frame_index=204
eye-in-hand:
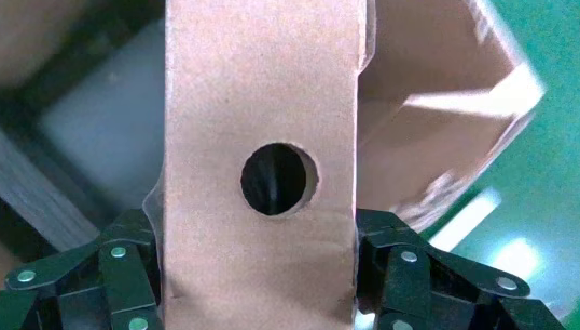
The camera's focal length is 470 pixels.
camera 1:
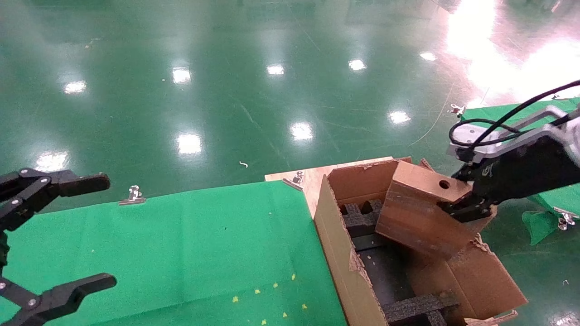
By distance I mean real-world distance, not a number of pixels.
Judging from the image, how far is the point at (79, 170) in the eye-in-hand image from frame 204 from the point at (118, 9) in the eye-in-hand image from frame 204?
17cm

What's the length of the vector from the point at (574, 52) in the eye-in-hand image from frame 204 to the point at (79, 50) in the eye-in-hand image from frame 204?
58cm

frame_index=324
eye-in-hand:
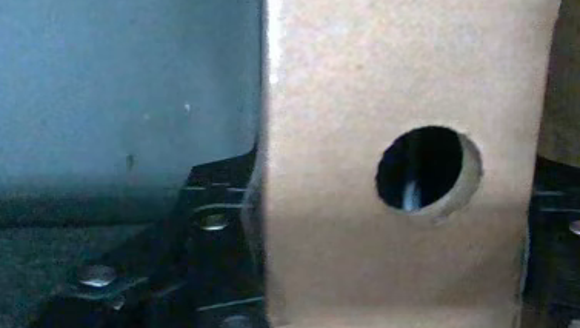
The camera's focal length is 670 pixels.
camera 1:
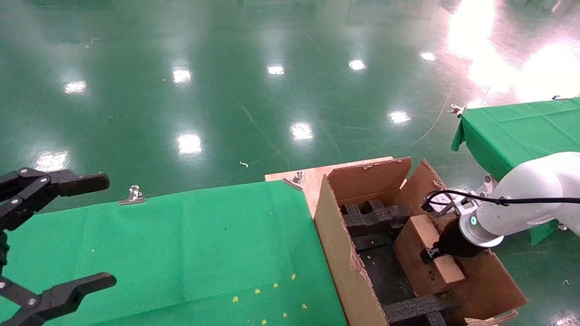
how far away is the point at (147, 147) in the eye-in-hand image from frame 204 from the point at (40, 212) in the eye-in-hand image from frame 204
15cm

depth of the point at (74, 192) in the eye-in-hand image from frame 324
30cm

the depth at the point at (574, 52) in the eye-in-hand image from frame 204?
62cm

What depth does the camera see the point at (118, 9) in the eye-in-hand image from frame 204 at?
47cm

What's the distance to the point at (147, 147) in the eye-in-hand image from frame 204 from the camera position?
50cm

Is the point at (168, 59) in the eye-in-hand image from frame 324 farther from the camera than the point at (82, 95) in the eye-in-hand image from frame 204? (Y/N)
N

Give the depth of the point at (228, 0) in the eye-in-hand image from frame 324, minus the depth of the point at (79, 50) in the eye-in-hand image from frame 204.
-19cm

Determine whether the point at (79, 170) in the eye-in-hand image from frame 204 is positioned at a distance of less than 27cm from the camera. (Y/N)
N

